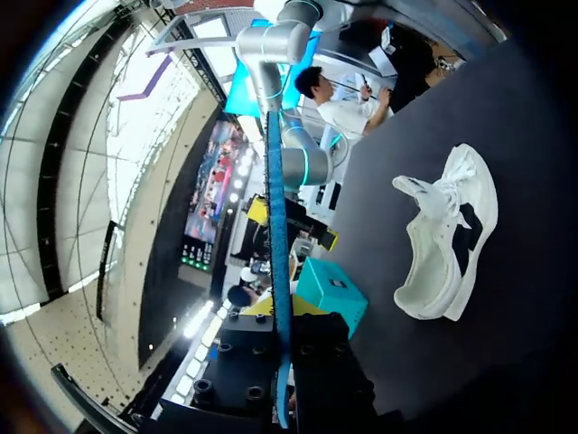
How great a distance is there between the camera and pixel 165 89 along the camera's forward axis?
10.727 ft

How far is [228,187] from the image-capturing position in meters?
6.044

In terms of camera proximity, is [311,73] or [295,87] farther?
[295,87]

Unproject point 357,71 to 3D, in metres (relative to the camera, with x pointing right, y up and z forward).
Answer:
(0.731, 1.559, 1.441)

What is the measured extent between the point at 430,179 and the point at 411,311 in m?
0.306

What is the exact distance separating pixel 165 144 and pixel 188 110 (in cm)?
120.7

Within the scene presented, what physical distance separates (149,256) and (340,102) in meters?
6.153

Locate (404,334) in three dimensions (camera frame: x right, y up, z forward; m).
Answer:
(0.235, -0.226, 0.281)

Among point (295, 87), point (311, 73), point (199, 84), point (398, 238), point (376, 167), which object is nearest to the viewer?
point (398, 238)

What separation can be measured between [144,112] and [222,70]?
2240 mm

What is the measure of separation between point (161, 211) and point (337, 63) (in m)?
5.695

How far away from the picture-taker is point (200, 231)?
19.828 feet

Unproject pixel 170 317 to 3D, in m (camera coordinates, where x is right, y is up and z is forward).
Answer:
(-4.556, -3.755, 5.747)

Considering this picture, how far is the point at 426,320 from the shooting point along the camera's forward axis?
0.787 ft

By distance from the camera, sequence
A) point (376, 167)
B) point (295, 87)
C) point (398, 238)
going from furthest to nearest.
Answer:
point (295, 87)
point (376, 167)
point (398, 238)

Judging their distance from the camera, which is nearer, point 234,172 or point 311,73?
point 311,73

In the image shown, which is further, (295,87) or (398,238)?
(295,87)

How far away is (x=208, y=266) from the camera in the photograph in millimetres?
6156

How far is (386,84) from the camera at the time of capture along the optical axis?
1007 millimetres

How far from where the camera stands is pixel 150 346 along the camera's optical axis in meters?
4.523

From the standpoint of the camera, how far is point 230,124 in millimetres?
5760

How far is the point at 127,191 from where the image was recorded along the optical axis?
3.821 metres

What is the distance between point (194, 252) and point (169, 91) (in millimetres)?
5200
